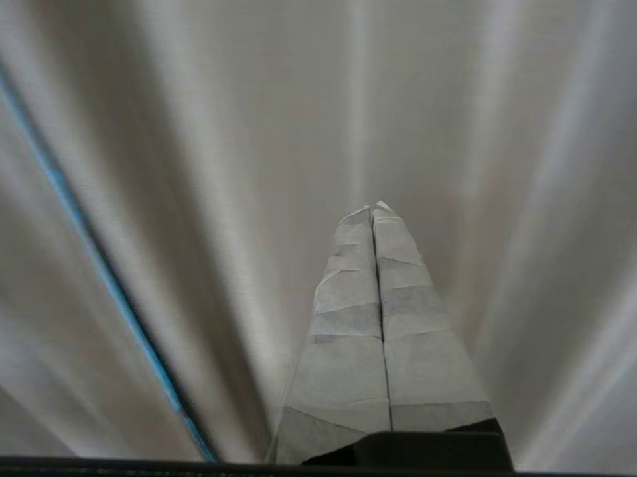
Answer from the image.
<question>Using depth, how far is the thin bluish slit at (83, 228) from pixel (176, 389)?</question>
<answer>about 0.227 m</answer>
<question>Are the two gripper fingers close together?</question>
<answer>Yes, the two fingers are close together with only a narrow gap between them.</answer>
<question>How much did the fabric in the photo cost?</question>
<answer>I can't tell the fabric's price from the photo.</answer>
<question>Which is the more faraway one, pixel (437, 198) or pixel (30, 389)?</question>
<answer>pixel (30, 389)</answer>
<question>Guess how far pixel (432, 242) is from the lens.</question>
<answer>about 0.389 m</answer>
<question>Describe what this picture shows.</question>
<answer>A gripper with pale, creased, tape-like wrapping on its fingers points toward draped greyish-beige fabric that looks like a curtain, with a thin blue line running diagonally on the left.</answer>
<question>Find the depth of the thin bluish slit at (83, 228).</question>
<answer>about 0.363 m</answer>
